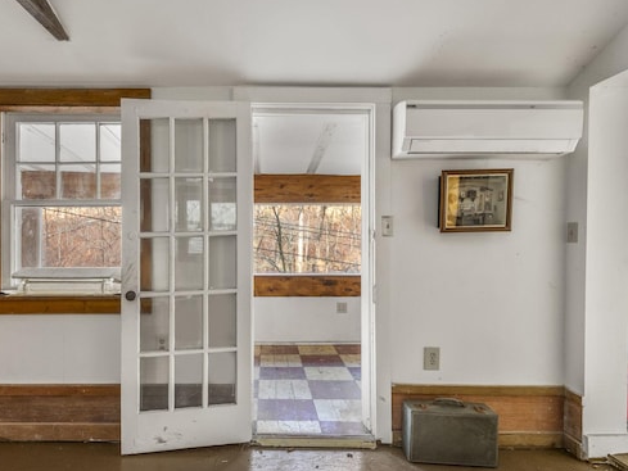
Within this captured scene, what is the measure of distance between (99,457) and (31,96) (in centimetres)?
214

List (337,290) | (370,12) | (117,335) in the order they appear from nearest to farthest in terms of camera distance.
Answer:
(370,12) → (117,335) → (337,290)

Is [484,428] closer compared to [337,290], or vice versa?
[484,428]

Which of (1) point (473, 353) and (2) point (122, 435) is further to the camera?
(1) point (473, 353)

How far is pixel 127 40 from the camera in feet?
6.21

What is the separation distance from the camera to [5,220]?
215 cm

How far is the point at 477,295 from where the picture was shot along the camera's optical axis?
2.39m

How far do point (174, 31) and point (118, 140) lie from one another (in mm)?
919

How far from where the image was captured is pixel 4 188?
215 cm

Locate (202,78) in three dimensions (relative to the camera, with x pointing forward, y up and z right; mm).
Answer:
(2163, 927, -669)

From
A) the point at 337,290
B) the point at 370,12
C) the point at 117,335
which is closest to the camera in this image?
the point at 370,12

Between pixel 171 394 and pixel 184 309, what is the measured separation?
1.60 feet

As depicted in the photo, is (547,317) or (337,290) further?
(337,290)

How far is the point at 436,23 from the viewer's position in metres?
1.93

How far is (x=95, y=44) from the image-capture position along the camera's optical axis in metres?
1.89

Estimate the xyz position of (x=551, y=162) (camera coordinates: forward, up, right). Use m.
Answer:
(2.39, 0.44, 1.41)

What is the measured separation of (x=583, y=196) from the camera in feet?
7.46

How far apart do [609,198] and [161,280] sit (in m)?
2.59

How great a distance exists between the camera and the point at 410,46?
6.72ft

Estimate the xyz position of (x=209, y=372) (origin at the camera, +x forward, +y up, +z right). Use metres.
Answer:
(2.18, -0.82, -0.63)

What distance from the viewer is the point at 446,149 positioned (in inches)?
84.7

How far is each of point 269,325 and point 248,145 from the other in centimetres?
266

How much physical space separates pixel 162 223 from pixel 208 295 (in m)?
0.51
